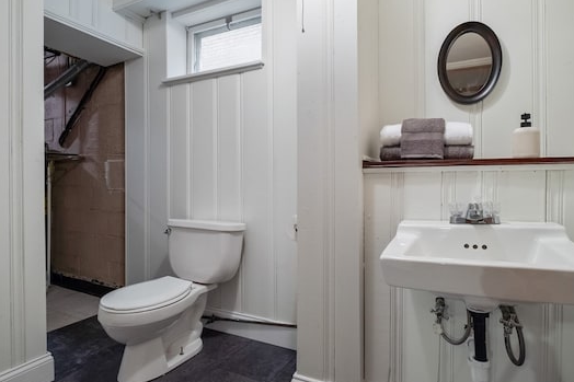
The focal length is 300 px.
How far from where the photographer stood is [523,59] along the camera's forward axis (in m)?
1.17

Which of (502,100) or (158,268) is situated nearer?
(502,100)

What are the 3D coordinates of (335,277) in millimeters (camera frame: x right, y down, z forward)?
(197, 340, 1212)

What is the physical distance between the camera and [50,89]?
2523mm

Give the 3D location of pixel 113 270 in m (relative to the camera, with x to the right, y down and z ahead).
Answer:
(-1.31, 0.60, 2.45)

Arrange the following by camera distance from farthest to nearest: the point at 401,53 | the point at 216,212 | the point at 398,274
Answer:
the point at 216,212 → the point at 401,53 → the point at 398,274

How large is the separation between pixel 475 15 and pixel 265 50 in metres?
1.07

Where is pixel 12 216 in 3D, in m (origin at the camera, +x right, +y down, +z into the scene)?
(-1.18, 0.10, 1.42)

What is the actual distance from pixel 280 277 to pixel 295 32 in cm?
137

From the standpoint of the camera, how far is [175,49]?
7.01 feet

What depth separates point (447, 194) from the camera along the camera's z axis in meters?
1.09

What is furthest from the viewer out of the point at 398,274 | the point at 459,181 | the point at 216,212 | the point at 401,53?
the point at 216,212

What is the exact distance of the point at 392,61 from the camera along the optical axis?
138 centimetres

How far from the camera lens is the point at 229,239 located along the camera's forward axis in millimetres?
1745

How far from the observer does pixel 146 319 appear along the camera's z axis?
54.6 inches

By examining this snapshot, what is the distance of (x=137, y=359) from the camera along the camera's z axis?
149 centimetres

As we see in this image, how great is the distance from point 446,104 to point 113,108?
231cm

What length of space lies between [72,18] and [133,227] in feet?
4.50

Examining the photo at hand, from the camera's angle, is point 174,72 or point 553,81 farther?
point 174,72

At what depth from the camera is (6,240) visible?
4.60 feet

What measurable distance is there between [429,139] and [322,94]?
45 centimetres

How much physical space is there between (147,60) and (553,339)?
265 centimetres

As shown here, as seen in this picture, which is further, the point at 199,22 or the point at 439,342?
the point at 199,22
